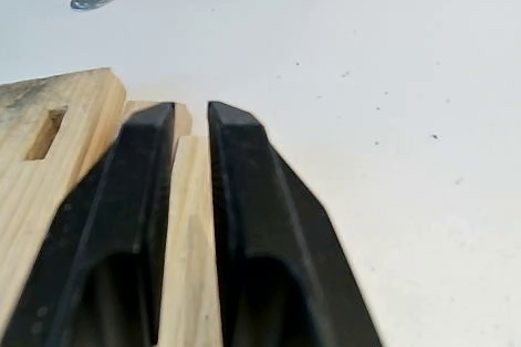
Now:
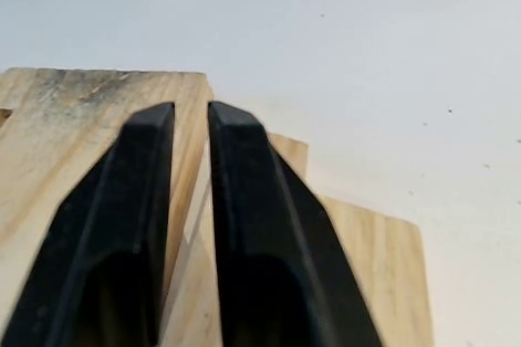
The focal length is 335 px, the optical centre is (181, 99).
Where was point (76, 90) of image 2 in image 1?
[4, 99]
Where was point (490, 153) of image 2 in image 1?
[322, 88]
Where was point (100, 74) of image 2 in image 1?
[23, 84]
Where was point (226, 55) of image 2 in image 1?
[136, 53]
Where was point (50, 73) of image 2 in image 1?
out of view
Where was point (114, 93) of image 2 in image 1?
[35, 96]
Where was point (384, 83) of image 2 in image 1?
[253, 53]
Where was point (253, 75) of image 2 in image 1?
[157, 65]
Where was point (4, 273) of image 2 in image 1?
out of view
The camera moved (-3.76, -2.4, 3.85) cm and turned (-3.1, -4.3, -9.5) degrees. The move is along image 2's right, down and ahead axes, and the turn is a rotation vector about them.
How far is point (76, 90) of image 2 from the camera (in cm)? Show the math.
Match in image 1: (4, 99)
Lens distortion: small
Without the rotation = (4, 99) rotated by (3.1, 4.3, 9.5) degrees = (38, 55)
Shift in x = 38 - 76 = -38 px
Pixels from centre = 38 - 181 = -143 px
Depth = (focal length * move right - pixels from centre * move ahead) / shift = (335 * (-3.76) - (-143) * 3.85) / (-38) = (-1259.6 - (-550.55)) / (-38) = -709.05 / (-38) = 18.7 cm
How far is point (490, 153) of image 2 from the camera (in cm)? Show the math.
Match in image 1: (322, 88)
Lens distortion: small
Without the rotation = (322, 88) rotated by (3.1, 4.3, 9.5) degrees = (354, 96)
Shift in x = 354 - 490 = -136 px
Pixels from centre = 354 - 181 = 173 px
Depth = (focal length * move right - pixels from centre * move ahead) / shift = (335 * (-3.76) - 173 * 3.85) / (-136) = (-1259.6 - 666.05) / (-136) = -1925.65 / (-136) = 14.2 cm
